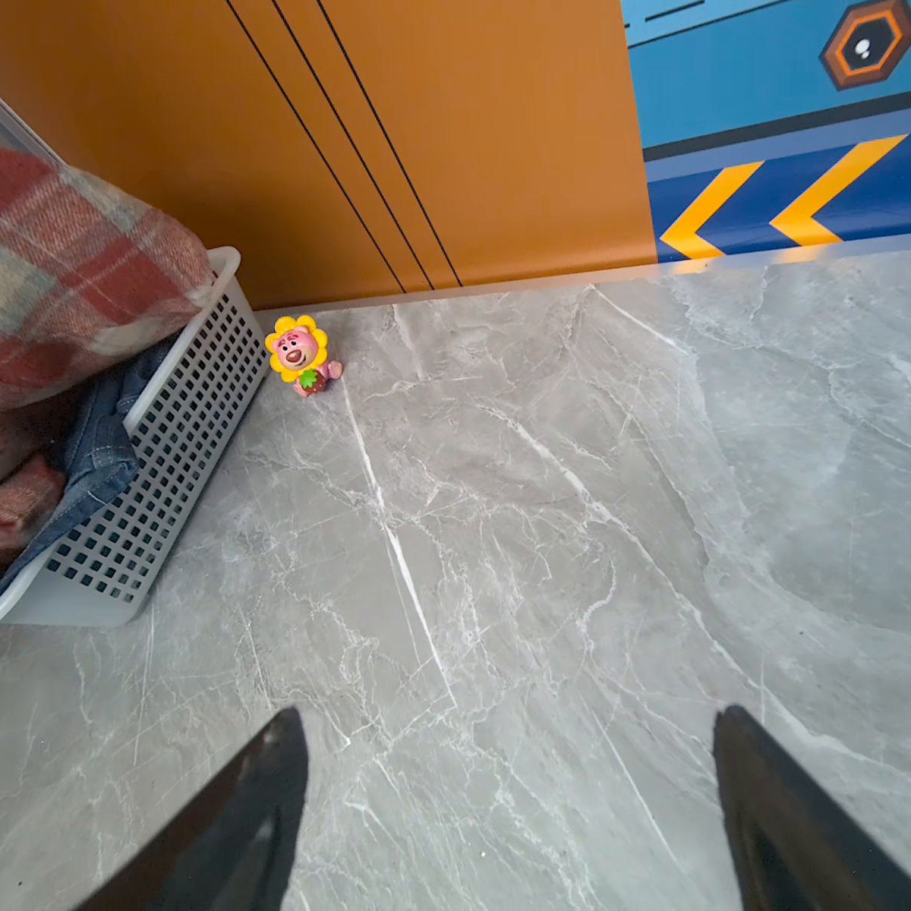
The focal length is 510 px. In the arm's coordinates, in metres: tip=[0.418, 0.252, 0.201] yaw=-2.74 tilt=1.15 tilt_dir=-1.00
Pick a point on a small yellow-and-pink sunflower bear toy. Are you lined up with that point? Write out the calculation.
Small yellow-and-pink sunflower bear toy: pixel (299, 355)
Where the gripper would land, going straight down: (651, 806)
Gap right in the picture ≈ -0.250 m
Gap up in the picture ≈ 0.324 m
Picture right, in the arm's axes = (cos(yaw), sin(yaw)) = (cos(-2.74), sin(-2.74)) = (-0.920, -0.391)
Picture up, in the arm's axes = (-sin(yaw), cos(yaw)) = (0.391, -0.920)
Move = gap right × picture right + gap up × picture up = -0.250 × (-0.920, -0.391) + 0.324 × (0.391, -0.920) = (0.357, -0.200) m
New position = tip + move = (0.418, 0.252) + (0.357, -0.200) = (0.775, 0.052) m
Length of the move = √(0.357² + (-0.200)²) = 0.409 m
Lined up (within 0.02 m)? 0.409 ≥ 0.02, so no
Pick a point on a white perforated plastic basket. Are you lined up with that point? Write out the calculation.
White perforated plastic basket: pixel (193, 411)
Where the gripper would land, going straight down: (651, 806)
Gap right in the picture ≈ -0.333 m
Gap up in the picture ≈ 0.273 m
Picture right, in the arm's axes = (cos(yaw), sin(yaw)) = (cos(-2.74), sin(-2.74)) = (-0.920, -0.391)
Picture up, in the arm's axes = (-sin(yaw), cos(yaw)) = (0.391, -0.920)
Move = gap right × picture right + gap up × picture up = -0.333 × (-0.920, -0.391) + 0.273 × (0.391, -0.920) = (0.413, -0.121) m
New position = tip + move = (0.418, 0.252) + (0.413, -0.121) = (0.831, 0.131) m
Length of the move = √(0.413² + (-0.121)²) = 0.430 m
Lined up (within 0.02 m)? 0.430 ≥ 0.02, so no
